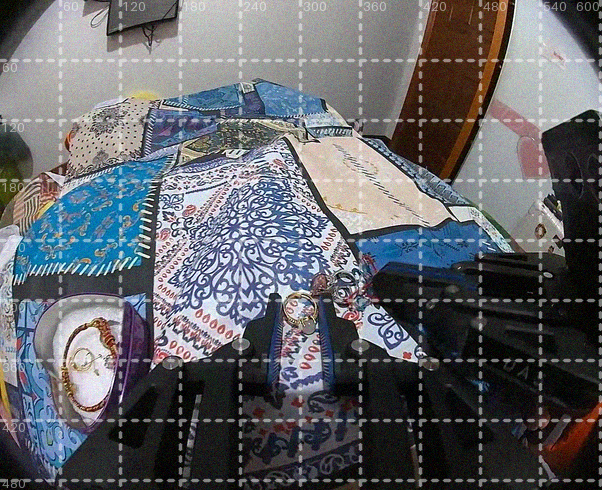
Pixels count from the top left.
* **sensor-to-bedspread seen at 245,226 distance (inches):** 6.3
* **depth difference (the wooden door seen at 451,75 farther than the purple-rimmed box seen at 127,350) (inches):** 42.2
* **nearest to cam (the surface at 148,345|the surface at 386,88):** surface at 148,345
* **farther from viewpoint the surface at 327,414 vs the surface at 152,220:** surface at 152,220
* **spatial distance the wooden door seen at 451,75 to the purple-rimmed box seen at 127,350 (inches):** 85.2
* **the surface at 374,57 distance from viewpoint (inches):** 53.0
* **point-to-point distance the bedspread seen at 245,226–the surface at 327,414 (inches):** 5.0
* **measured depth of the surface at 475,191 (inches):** 37.1
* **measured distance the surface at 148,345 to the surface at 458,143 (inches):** 53.7
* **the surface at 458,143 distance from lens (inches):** 36.6
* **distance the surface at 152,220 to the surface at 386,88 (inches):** 86.1
